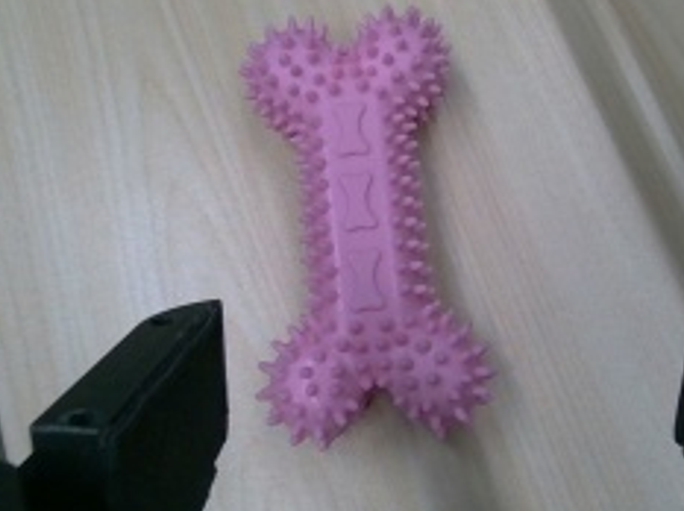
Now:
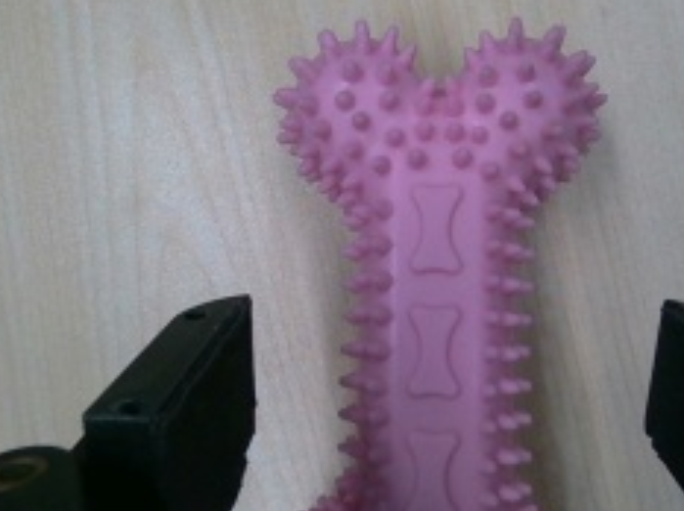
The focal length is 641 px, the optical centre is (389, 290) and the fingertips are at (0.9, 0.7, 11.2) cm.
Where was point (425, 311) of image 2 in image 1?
[348, 178]
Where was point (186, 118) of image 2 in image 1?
[178, 109]
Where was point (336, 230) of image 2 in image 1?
[289, 167]
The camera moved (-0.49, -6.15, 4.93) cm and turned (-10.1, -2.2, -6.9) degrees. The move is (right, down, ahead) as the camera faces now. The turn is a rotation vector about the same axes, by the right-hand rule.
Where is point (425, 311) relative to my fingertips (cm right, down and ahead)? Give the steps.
Match in image 1: (348, 178)
Lens distortion: small
Corrected for the turn = (348, 178) rotated by (10.1, 2.2, 6.9) degrees = (393, 54)
Shift in y = 54 - 311 = -257 px
Pixels from centre = 54 - 290 = -236 px
Depth = (focal length × move down - pixels from centre × move ahead) / shift = (641 × (-6.15) - (-236) × 4.93) / (-257) = (-3942.15 - (-1163.48)) / (-257) = -2778.67 / (-257) = 10.8 cm
Right of the camera = (x - centre x) × depth / focal length = (425 - 389) × 10.8 / 641 = 0.6 cm
Down from the camera = (y - centre y) × depth / focal length = (311 - 290) × 10.8 / 641 = 0.4 cm
Offset = (right, down, depth) - fingertips = (0.6, 0.4, 10.8) - (0.9, 0.7, 11.2) = (-0.3, -0.3, -0.4) cm
If I closed now, would that point be between the fingertips? yes
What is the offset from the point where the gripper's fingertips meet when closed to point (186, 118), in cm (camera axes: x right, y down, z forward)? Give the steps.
Match in image 1: (178, 109)
Lens distortion: small
Corrected for the turn = (178, 109) rotated by (10.1, 2.2, 6.9) degrees = (222, -42)
Shift in y = -42 - 118 = -160 px
Pixels from centre = -42 - 290 = -332 px
Depth = (focal length × move down - pixels from centre × move ahead) / shift = (641 × (-6.15) - (-332) × 4.93) / (-160) = (-3942.15 - (-1636.76)) / (-160) = -2305.39 / (-160) = 14.4 cm
Right of the camera = (x - centre x) × depth / focal length = (186 - 389) × 14.4 / 641 = -4.6 cm
Down from the camera = (y - centre y) × depth / focal length = (118 - 290) × 14.4 / 641 = -3.9 cm
Offset = (right, down, depth) - fingertips = (-4.6, -3.9, 14.4) - (0.9, 0.7, 11.2) = (-5.5, -4.6, 3.2) cm
If I closed now, would that point be between the fingertips? no
